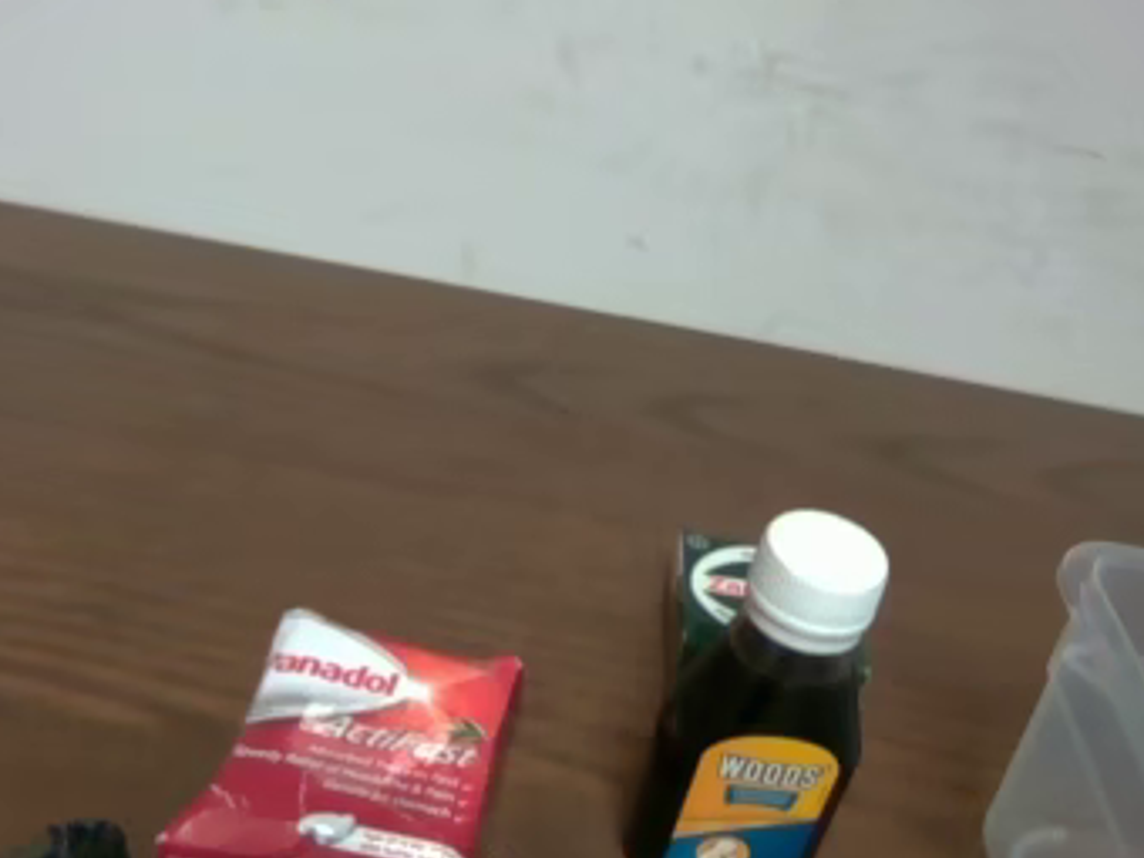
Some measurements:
Would making a life-size cutout of the red-and-white Panadol box at pixel (x=321, y=849) as large as the white cap at pixel (x=819, y=566) really is require scaling it down?
Yes.
With the gripper at the image centre, which of its sides is less likely to bump the white cap at pixel (x=819, y=566), left or right?
Left.
In a coordinate system for this image where y increases upward, would the dark bottle at pixel (x=762, y=718) get a higher y value than the white cap at pixel (x=819, y=566)?
No.
